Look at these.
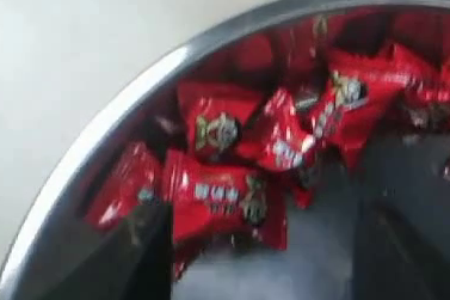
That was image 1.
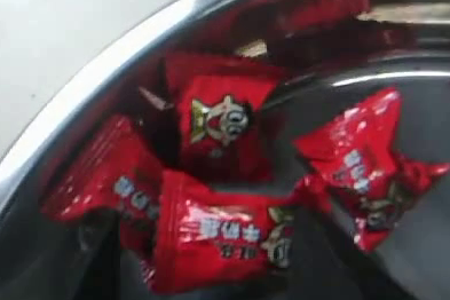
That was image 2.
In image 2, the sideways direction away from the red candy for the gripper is left.
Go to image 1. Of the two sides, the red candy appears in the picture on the left.
